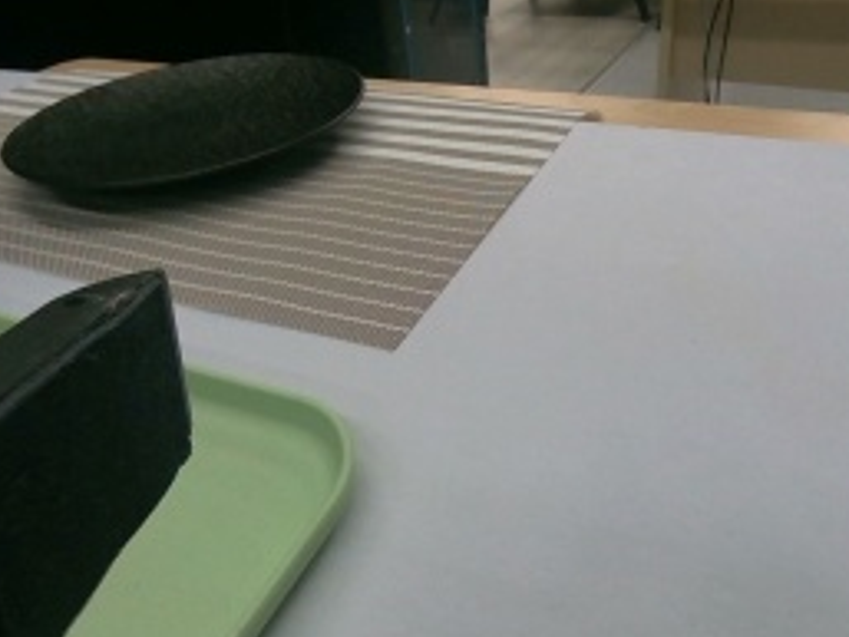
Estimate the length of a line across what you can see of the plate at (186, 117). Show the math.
Actual span ≈ 20.4 cm
Edges: (5, 161), (363, 82)
Span in the image = √((363 − 5)² + (161 − 82)²) = 367 px
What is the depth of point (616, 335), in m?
0.265
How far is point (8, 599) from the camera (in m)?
0.060
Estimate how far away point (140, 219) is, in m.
0.367
